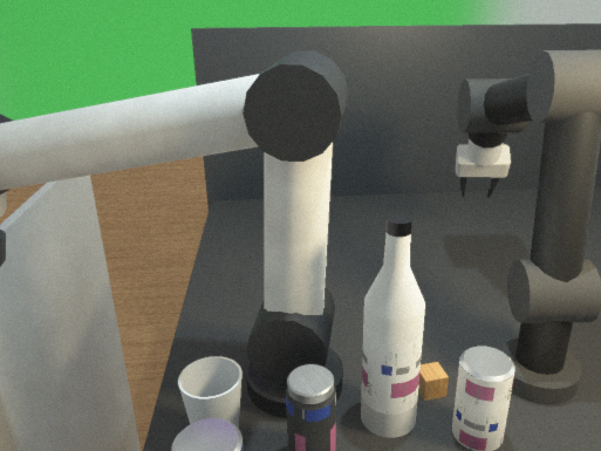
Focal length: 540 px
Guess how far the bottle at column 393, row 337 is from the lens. 65.3 centimetres from the camera.
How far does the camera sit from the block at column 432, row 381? Somewhere near 76.7 centimetres.
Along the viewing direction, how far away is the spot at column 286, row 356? Roughly 72.4 centimetres.
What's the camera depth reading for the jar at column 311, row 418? Roughly 63.2 centimetres from the viewpoint.
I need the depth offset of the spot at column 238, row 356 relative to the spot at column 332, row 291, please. About -17.2 centimetres.
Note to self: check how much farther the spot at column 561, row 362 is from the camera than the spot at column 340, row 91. Estimated 16.8 centimetres.
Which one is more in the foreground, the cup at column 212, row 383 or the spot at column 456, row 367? The cup at column 212, row 383 is closer.
